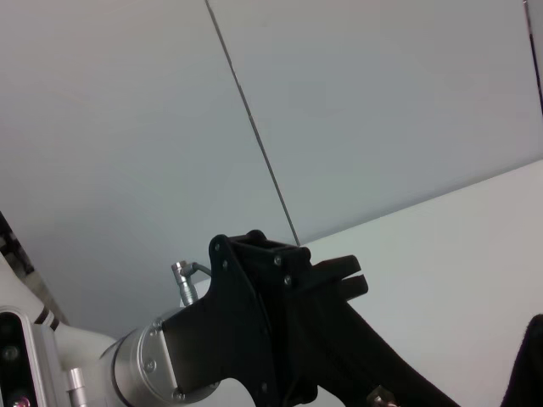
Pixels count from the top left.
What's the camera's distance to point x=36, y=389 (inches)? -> 10 in
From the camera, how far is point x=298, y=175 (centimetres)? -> 76 cm
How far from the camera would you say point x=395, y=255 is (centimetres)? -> 66 cm
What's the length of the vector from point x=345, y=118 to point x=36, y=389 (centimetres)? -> 57 cm
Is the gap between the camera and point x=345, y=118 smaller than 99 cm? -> Yep
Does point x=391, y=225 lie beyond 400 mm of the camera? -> Yep
